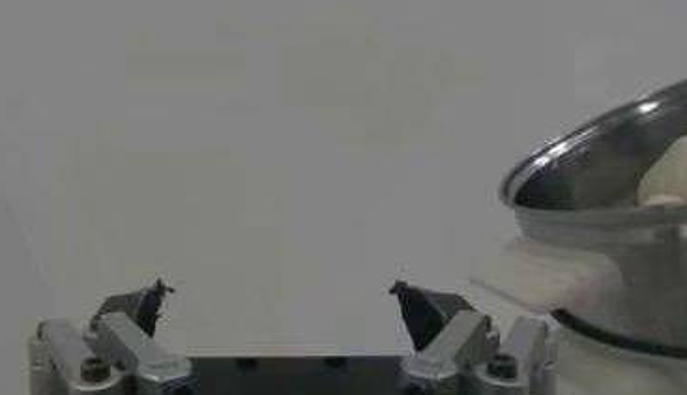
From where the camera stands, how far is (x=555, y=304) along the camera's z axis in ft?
1.021

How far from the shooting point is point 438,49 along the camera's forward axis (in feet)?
2.013

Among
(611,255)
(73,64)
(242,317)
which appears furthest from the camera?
(242,317)

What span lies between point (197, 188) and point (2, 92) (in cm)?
21.4

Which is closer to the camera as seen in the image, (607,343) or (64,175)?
(607,343)

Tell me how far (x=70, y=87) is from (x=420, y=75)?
34.4 cm

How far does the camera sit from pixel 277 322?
25.19 inches

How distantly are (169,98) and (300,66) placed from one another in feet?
0.433

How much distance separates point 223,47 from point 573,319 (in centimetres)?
38.9

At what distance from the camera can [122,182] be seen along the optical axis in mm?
590

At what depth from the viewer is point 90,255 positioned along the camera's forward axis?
60.1 cm

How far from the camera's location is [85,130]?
0.575 meters

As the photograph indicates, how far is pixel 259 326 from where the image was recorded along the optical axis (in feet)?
2.091

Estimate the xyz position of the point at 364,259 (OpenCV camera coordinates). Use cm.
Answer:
(1.8, 6.2, 64.2)

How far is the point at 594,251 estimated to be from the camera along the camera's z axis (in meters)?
0.316

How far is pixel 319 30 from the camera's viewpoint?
0.591 m

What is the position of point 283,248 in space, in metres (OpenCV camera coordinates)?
(-0.063, 0.050, 0.627)

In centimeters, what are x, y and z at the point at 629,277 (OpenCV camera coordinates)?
(12.8, 3.6, 30.6)

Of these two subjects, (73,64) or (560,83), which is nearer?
(73,64)

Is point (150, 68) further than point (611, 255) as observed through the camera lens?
Yes

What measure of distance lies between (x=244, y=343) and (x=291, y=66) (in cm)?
28.6

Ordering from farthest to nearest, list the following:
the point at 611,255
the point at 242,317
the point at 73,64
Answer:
1. the point at 242,317
2. the point at 73,64
3. the point at 611,255

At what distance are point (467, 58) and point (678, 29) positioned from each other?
215mm
